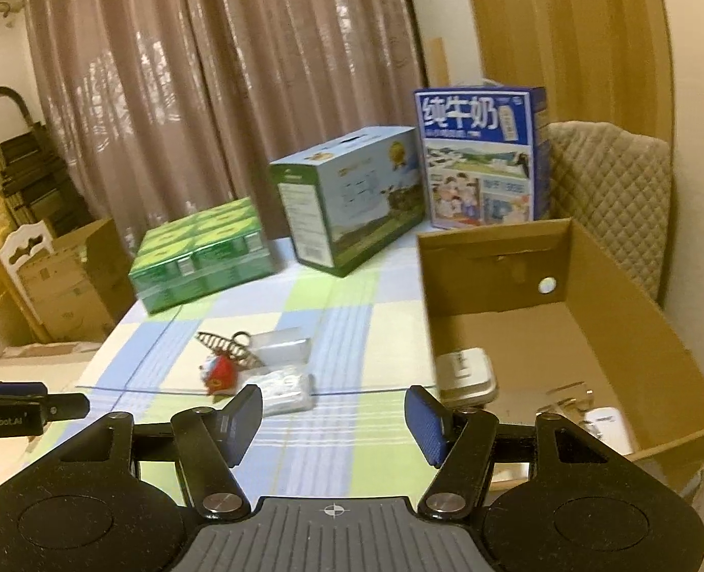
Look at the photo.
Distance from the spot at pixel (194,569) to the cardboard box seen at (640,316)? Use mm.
377 mm or so.

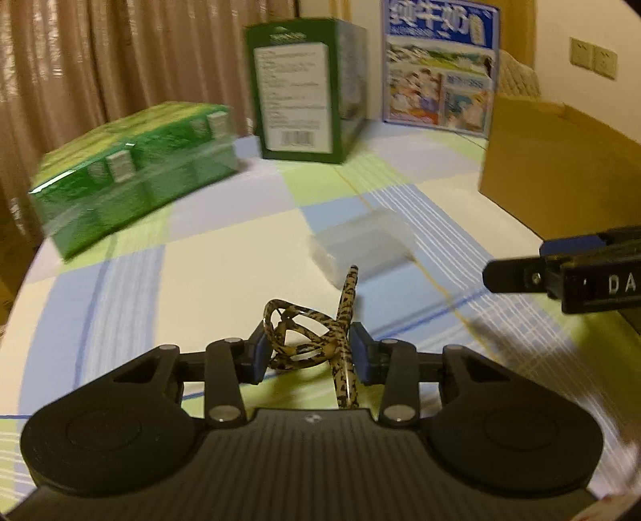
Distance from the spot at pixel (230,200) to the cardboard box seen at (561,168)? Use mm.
353 mm or so.

